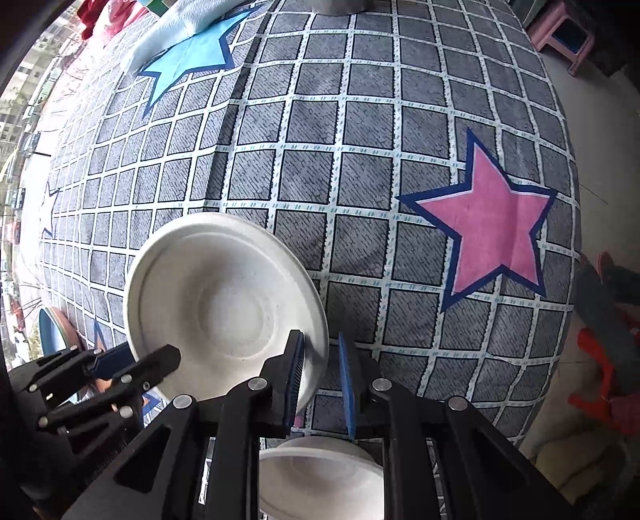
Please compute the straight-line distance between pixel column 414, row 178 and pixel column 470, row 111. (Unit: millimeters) 72 mm or so.
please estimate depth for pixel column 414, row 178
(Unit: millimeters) The camera is 132 mm from pixel column 414, row 178.
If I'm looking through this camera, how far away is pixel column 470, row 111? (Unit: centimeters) Around 11.9 cm.
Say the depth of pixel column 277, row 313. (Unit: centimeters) Close to 14.8 cm.
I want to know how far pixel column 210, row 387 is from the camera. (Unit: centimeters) I'd say 14.7 cm.
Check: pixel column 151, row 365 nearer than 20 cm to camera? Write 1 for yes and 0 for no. 1
